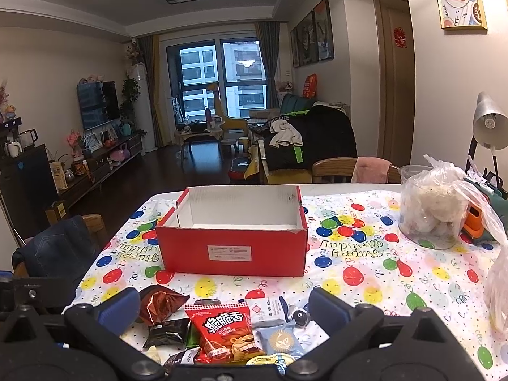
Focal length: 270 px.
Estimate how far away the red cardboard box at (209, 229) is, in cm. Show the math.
True span ≈ 27.7 cm
Edges: (156, 229), (307, 231)
Span in the image = √((307 − 156)² + (231 − 229)²) = 151 px
Depth = focal length × true span ÷ span in the image = 270 × 27.7 ÷ 151 = 49.5 cm
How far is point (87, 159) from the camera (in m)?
3.08
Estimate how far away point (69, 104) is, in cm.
284.4
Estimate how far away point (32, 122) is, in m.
2.20
